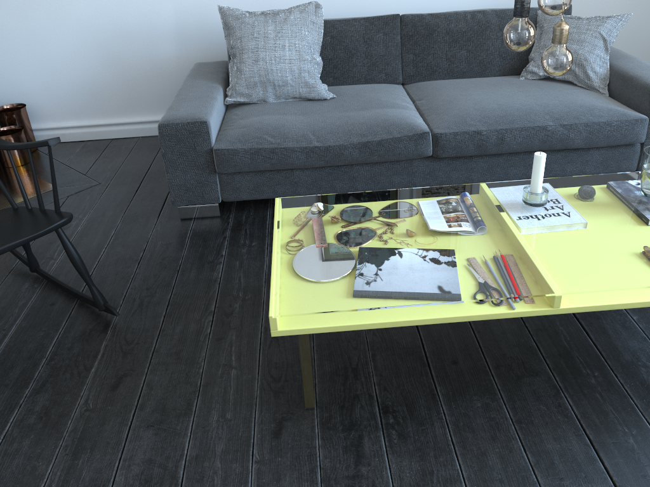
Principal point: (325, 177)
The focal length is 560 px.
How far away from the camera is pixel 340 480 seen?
1.37 m

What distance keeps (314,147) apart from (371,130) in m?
0.27

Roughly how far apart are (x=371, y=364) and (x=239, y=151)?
1.09 m

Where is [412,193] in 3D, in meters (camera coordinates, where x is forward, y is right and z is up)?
(13.05, 2.04, -0.39)

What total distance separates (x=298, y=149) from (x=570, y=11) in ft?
5.76

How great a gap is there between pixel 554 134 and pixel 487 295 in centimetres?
901

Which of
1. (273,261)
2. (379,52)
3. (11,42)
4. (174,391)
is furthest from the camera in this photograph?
(11,42)

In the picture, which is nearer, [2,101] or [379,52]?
[379,52]

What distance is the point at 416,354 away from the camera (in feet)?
5.71

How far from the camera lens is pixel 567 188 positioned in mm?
11539

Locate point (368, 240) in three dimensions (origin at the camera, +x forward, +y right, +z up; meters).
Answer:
(11.99, 0.93, -1.35)

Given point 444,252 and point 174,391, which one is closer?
point 174,391

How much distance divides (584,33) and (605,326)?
5.21ft

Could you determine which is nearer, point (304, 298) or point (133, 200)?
point (133, 200)

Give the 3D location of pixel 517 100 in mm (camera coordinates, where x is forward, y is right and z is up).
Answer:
(2628, 906, 360)

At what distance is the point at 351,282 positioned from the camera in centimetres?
1146

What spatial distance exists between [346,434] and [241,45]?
190 cm

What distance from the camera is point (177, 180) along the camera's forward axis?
2472mm

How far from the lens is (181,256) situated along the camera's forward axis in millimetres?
2303

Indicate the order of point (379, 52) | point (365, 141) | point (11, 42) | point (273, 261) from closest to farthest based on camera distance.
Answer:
point (273, 261) < point (365, 141) < point (379, 52) < point (11, 42)

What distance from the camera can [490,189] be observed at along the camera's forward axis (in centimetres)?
1205

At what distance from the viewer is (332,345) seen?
1.79 metres

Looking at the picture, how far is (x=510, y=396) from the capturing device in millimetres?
1575
